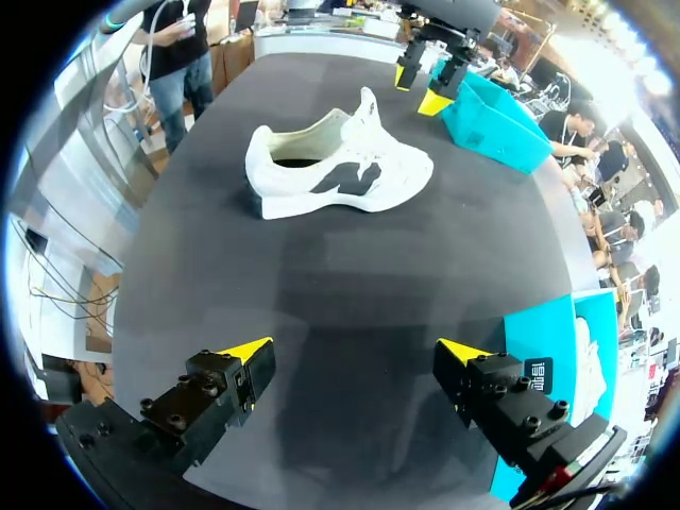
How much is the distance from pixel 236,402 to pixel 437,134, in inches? ~23.4 inches
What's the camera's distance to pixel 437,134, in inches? ~18.2 inches
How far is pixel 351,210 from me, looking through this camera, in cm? ~32.8 centimetres
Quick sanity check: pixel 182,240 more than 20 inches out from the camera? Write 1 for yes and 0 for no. 0
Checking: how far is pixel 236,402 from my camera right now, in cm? ~6.4 centimetres
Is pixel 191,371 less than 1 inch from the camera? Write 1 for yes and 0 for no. 0
